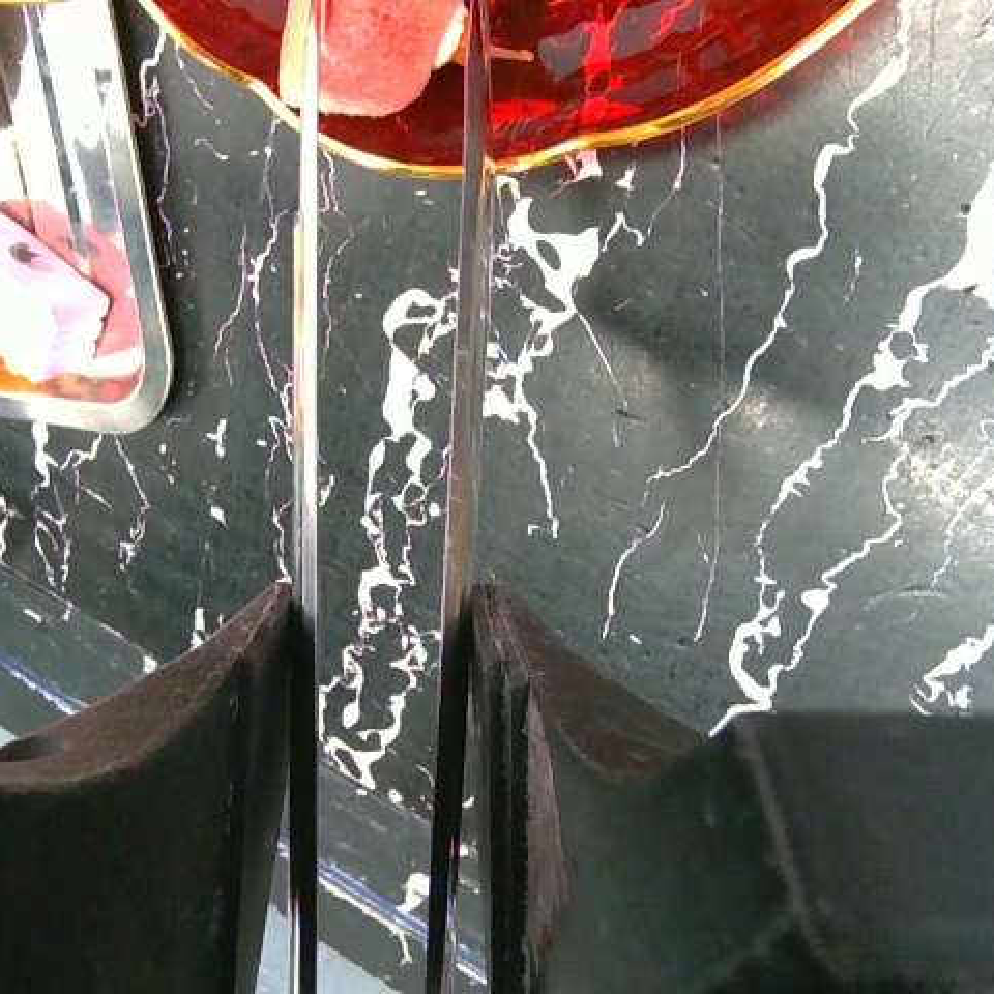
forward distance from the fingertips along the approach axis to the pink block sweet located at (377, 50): 0.10 meters
